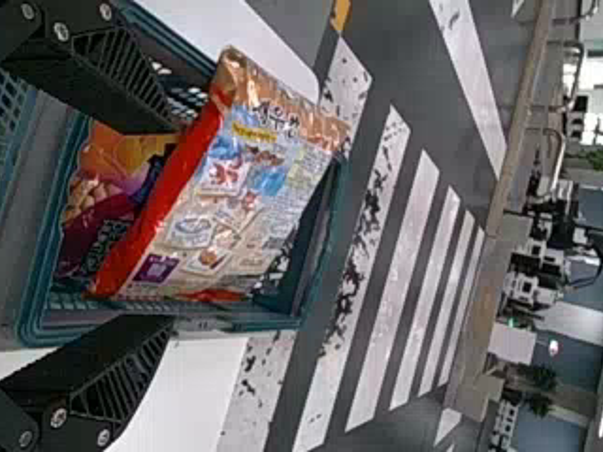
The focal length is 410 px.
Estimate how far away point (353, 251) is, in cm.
255.3
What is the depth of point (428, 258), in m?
3.910
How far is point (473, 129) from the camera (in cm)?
436.9
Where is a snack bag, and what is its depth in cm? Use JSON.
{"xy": [198, 247], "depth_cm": 32.8}
